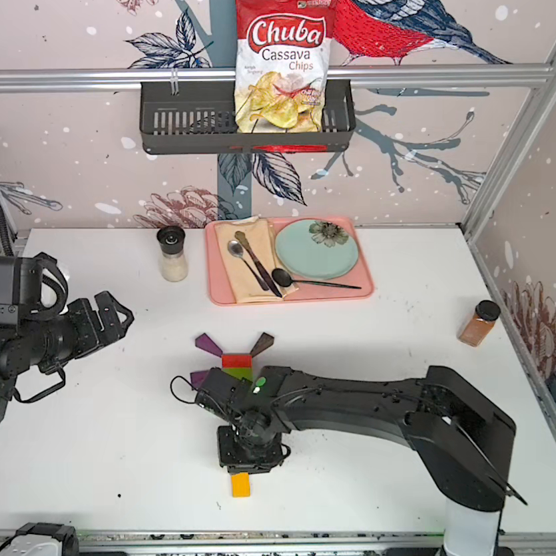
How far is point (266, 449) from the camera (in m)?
0.73
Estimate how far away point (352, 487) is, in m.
0.82
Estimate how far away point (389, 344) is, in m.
1.02
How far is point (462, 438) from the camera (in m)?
0.51
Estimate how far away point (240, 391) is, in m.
0.70
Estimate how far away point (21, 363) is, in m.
0.48
